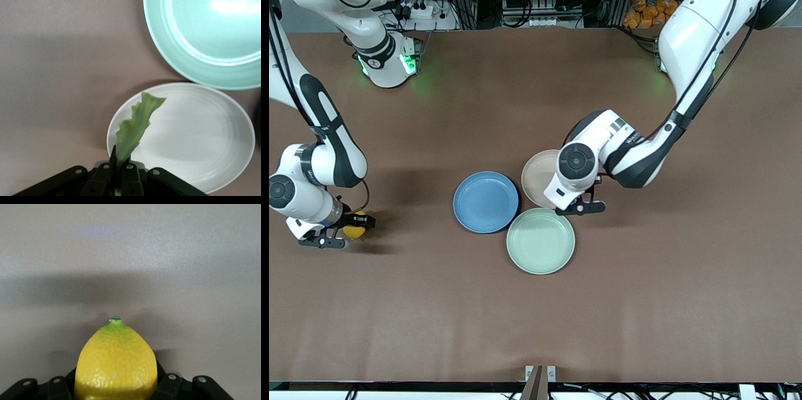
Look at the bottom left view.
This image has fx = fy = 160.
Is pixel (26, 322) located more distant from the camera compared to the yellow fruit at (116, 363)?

yes

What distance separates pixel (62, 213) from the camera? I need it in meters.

0.132 meters, roughly.

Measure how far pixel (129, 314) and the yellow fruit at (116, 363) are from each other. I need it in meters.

0.062 meters or so.

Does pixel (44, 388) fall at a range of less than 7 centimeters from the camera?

no

